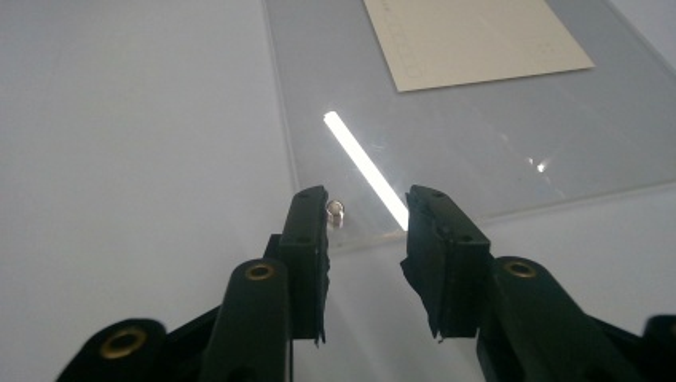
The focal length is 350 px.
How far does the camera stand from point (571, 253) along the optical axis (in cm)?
16.7

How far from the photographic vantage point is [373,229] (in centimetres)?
16.9

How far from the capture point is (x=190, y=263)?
0.157m

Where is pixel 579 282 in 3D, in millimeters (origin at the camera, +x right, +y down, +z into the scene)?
(113, 43, 160)

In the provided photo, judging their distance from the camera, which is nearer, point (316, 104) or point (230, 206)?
point (230, 206)

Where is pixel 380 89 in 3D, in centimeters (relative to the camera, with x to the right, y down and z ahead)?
(2.6, -6.2, 21.2)

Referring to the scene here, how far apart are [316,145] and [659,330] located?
0.157 m

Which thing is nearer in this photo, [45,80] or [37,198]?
[37,198]

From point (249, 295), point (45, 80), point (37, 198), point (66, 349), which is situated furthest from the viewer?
point (45, 80)

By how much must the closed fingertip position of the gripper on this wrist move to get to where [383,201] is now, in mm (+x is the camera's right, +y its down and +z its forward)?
(15, -1, 64)

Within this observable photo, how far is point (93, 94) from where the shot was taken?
7.95 inches

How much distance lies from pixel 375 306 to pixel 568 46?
0.226 metres

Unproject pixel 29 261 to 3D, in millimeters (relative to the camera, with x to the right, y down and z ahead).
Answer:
(-139, 32, 155)

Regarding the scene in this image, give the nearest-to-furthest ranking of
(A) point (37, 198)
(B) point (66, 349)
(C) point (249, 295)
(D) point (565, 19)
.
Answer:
1. (C) point (249, 295)
2. (B) point (66, 349)
3. (A) point (37, 198)
4. (D) point (565, 19)

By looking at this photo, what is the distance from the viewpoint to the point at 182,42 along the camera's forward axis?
0.743ft

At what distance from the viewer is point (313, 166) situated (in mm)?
185

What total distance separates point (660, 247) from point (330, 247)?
16.3cm

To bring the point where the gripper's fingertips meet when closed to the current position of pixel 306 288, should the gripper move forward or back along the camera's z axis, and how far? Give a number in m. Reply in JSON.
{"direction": "back", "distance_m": 0.039}

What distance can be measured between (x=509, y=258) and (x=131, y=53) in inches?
9.66

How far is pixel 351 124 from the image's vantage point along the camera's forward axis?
199mm

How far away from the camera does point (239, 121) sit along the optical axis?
197 mm

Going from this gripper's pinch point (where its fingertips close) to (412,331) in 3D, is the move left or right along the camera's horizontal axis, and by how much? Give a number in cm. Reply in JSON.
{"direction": "right", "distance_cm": 2.3}

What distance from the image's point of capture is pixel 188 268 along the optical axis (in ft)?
0.513

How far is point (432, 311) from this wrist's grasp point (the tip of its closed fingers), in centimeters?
4.2

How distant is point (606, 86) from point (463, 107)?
0.329ft

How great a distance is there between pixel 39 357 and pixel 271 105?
0.512 feet

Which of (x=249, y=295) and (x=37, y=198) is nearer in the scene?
(x=249, y=295)
